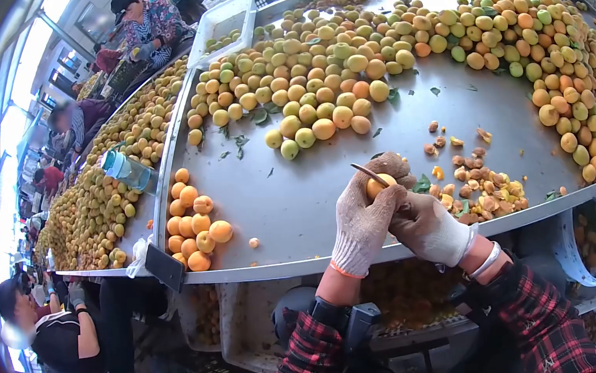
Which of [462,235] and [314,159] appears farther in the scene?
[314,159]

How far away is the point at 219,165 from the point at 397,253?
512mm

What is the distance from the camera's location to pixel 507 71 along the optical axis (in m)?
0.40

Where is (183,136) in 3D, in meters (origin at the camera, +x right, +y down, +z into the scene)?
(-0.397, -0.173, 0.750)

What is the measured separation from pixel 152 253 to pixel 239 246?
272 mm

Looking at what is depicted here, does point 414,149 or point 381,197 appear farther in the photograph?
point 414,149

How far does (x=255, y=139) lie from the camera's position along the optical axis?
623 mm

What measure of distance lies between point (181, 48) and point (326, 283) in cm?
159.7

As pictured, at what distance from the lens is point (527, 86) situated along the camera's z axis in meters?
0.38

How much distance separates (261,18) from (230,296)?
3.884 ft

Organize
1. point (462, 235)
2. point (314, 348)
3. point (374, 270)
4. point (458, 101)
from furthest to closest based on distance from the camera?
point (374, 270)
point (458, 101)
point (314, 348)
point (462, 235)

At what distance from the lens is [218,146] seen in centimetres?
67.9

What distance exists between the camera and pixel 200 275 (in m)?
0.49

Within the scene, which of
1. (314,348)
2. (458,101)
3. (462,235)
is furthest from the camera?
(458,101)

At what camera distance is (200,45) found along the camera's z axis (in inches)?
34.88

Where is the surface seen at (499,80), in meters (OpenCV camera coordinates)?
(0.513, -0.298, 0.424)

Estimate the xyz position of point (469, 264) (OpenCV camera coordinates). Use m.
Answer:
(0.197, 0.090, 0.217)

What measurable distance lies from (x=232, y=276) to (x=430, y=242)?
1.271ft

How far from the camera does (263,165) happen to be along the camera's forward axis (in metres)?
0.59

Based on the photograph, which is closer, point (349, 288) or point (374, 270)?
point (349, 288)

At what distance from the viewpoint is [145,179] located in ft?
2.17

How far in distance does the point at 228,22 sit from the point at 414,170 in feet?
3.58

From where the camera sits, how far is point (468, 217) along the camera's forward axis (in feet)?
1.09
